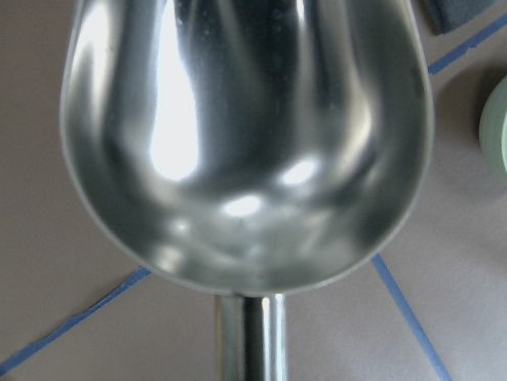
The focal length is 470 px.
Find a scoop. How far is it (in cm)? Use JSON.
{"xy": [246, 104], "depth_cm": 14.1}
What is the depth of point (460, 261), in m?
0.478
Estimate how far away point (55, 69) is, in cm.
36.3
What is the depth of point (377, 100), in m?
0.146
